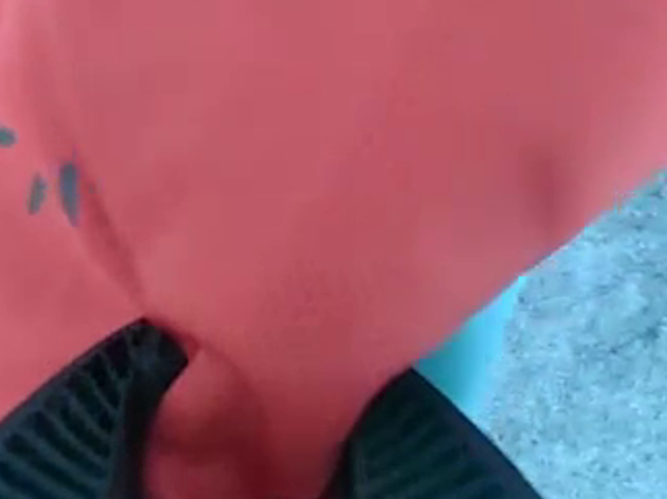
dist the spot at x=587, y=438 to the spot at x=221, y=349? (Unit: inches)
6.5 inches.

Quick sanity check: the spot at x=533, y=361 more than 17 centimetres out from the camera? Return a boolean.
True

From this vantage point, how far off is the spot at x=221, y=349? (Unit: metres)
0.118 metres.

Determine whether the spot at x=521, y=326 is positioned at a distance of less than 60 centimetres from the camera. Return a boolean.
True

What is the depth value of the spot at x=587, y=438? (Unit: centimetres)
25.5 centimetres.

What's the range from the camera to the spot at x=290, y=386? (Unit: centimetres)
11.8 centimetres.

